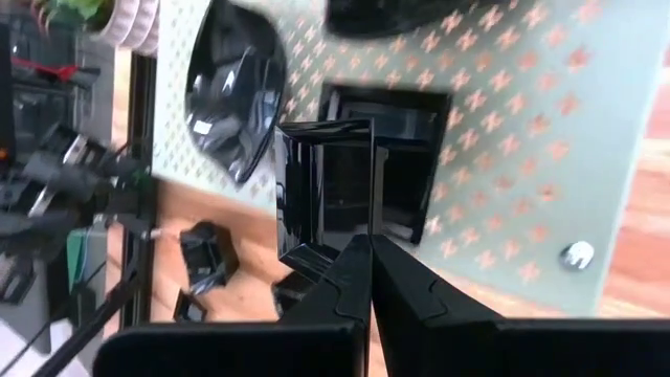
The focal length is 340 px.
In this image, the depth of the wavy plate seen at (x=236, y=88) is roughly 191 mm.
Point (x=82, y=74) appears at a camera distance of 2982 mm.
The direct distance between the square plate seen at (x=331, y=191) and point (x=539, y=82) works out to 88 mm.
